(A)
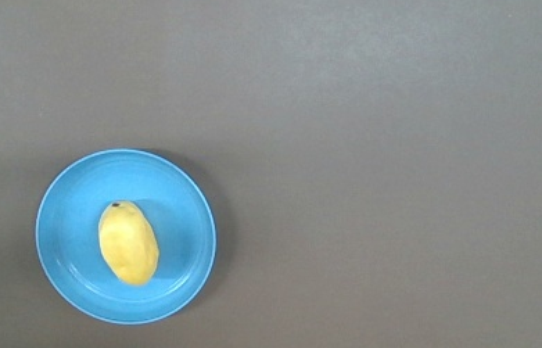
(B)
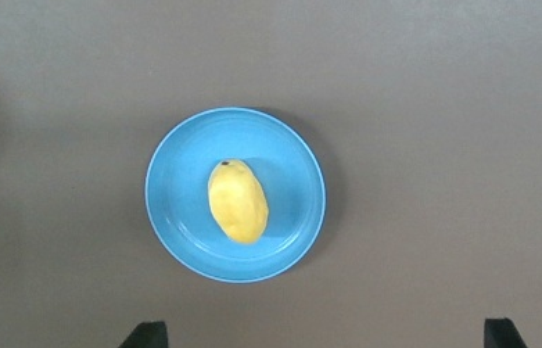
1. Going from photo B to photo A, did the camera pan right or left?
Right
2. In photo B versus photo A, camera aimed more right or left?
Left
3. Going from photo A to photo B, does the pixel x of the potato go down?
No
